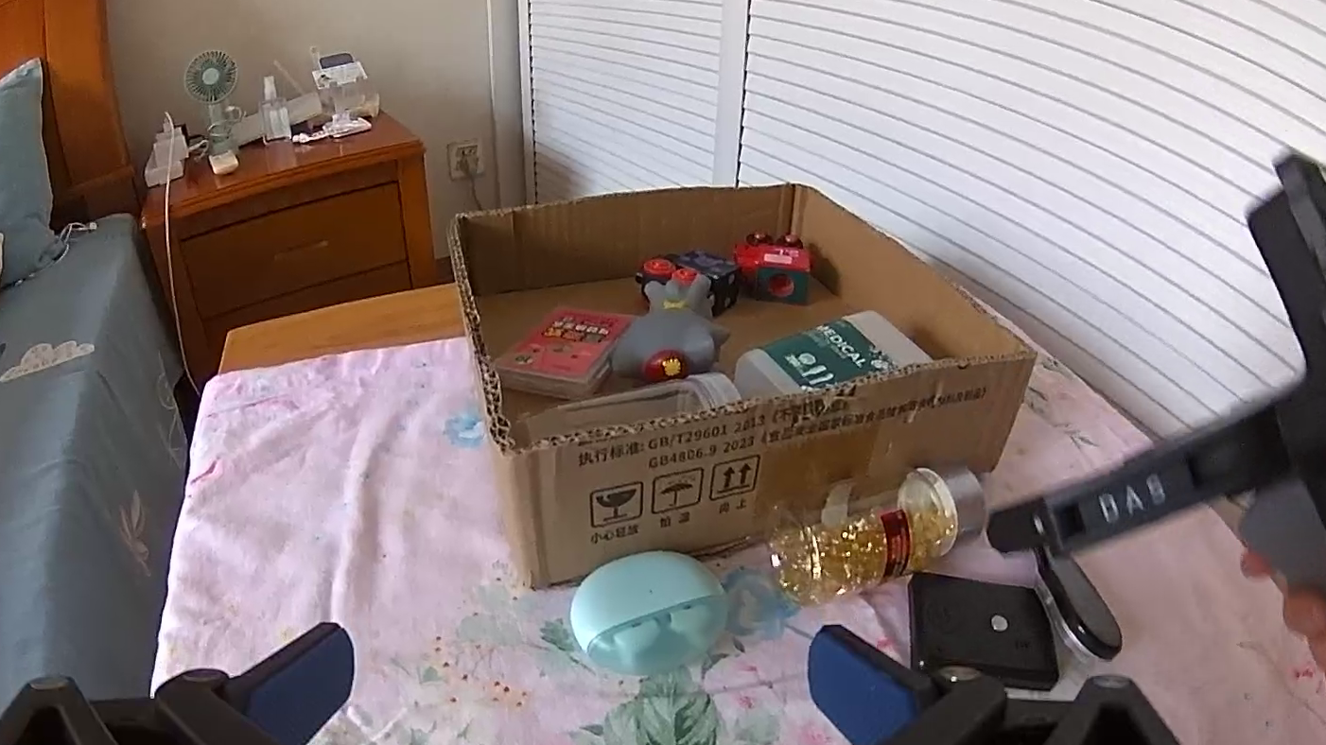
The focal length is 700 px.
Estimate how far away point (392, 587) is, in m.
0.254
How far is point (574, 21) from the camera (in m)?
0.974
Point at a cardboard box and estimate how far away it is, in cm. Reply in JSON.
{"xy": [741, 454], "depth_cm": 22.9}
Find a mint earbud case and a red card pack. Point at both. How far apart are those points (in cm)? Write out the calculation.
Mint earbud case: at (652, 610), depth ≈ 22.0 cm
Red card pack: at (562, 350), depth ≈ 32.2 cm
Gap in the image plane ≈ 10.3 cm
Depth gap = 32.2 - 22.0 = 10.2 cm
Straight-line distance = √(gap in the image plane² + depth gap²) = √(10.3² + 10.2²) = 14.5 cm
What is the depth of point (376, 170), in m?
0.957
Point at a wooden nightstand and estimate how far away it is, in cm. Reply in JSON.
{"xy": [297, 227], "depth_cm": 95.8}
